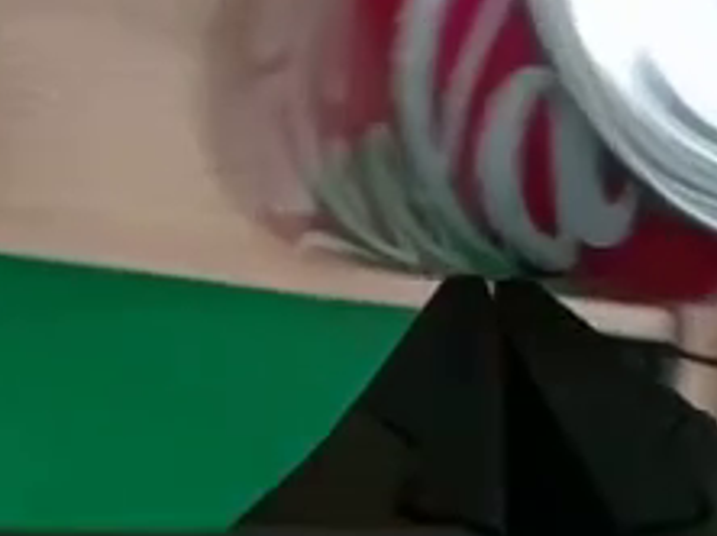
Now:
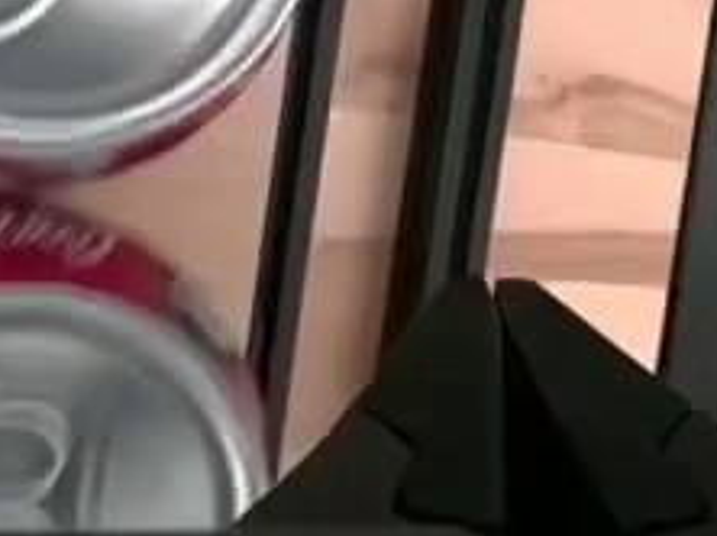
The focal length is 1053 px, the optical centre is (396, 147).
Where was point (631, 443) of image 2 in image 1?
on the gripper
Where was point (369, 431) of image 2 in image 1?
on the gripper
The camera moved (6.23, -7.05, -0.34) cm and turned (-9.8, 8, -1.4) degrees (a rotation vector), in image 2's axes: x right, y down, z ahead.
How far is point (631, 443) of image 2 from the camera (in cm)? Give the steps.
Same point in image 1: it moves with the camera, so can't triangulate
Depth by eye ≈ 7.0 cm
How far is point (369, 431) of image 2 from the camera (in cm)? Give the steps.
Same point in image 1: it moves with the camera, so can't triangulate
Depth by eye ≈ 7.1 cm
